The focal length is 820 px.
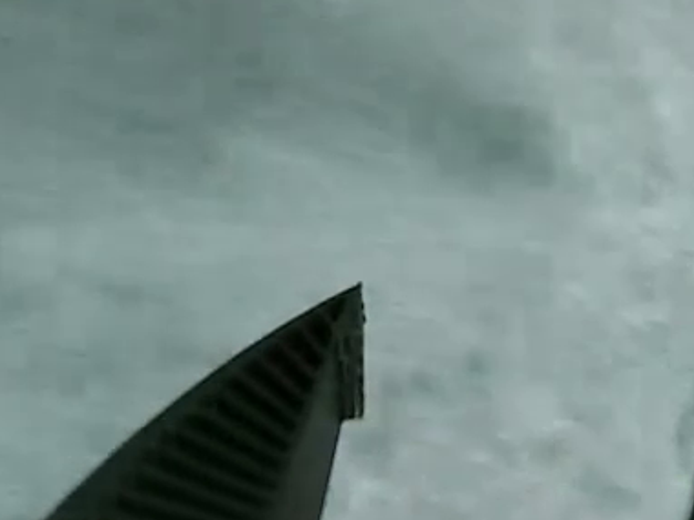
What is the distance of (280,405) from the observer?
0.352 feet

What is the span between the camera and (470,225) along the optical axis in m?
0.150

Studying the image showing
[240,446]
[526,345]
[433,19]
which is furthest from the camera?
[526,345]

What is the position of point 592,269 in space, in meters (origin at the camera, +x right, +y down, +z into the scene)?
(0.046, 0.002, 0.151)

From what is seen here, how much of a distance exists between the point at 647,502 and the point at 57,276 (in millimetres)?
127

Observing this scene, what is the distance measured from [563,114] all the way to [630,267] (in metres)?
0.032

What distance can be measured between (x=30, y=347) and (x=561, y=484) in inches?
4.37

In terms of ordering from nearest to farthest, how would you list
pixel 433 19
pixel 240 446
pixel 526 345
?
pixel 240 446 → pixel 433 19 → pixel 526 345

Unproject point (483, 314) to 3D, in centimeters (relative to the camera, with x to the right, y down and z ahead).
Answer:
(2.6, 1.0, 15.7)

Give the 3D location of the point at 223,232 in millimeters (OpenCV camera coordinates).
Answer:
(-23, -5, 157)

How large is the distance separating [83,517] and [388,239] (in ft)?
0.264

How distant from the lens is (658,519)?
6.79 inches

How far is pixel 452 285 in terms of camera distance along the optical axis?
15.6 centimetres

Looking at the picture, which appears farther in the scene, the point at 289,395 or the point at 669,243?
the point at 669,243

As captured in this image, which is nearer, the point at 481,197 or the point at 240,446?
the point at 240,446

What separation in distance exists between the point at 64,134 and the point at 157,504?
8.5 cm

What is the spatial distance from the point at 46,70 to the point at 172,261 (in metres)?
0.041

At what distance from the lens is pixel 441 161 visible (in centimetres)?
14.6

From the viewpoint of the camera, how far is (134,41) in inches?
5.68

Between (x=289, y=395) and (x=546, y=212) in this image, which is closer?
(x=289, y=395)

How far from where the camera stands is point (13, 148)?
0.509 ft

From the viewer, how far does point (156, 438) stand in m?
0.098

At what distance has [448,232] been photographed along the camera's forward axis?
0.497 feet
